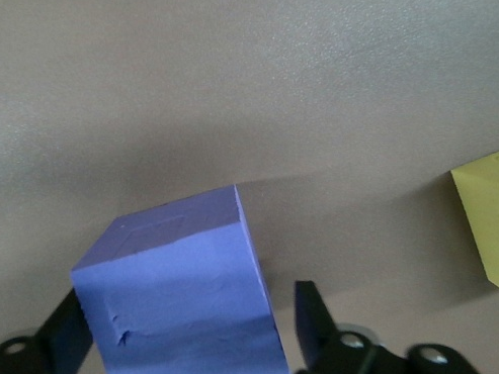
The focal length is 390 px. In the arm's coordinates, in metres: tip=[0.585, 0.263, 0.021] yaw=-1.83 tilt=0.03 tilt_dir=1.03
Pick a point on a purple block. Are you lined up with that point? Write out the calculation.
Purple block: pixel (170, 286)
Spot straight below the gripper: (195, 293)
Gap right in the image ≈ -0.005 m
Gap up in the image ≈ 0.018 m
Image right, in the arm's axes = (cos(yaw), sin(yaw)) = (cos(-1.83), sin(-1.83)) = (-0.256, -0.967)
Image up, in the arm's axes = (-sin(yaw), cos(yaw)) = (0.967, -0.256)
Move = gap right · image right + gap up · image up = -0.005 · (-0.256, -0.967) + 0.018 · (0.967, -0.256) = (0.019, 0.000) m
Target = tip + move = (0.585, 0.263) + (0.019, 0.000) = (0.604, 0.263) m
Length of the move = √(0.019² + 0.000²) = 0.019 m
Lined up (within 0.02 m)? 0.019 < 0.02, so yes
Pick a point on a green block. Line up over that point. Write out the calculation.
Green block: pixel (498, 185)
Spot straight below the gripper: (195, 293)
Gap right in the image ≈ 0.119 m
Gap up in the image ≈ 0.047 m
Image right, in the arm's axes = (cos(yaw), sin(yaw)) = (cos(-1.83), sin(-1.83)) = (-0.256, -0.967)
Image up, in the arm's axes = (-sin(yaw), cos(yaw)) = (0.967, -0.256)
Move = gap right · image right + gap up · image up = 0.119 · (-0.256, -0.967) + 0.047 · (0.967, -0.256) = (0.015, -0.127) m
Target = tip + move = (0.585, 0.263) + (0.015, -0.127) = (0.600, 0.136) m
Length of the move = √(0.015² + (-0.127)²) = 0.128 m
Lined up already (within 0.02 m)? 0.128 ≥ 0.02, so no
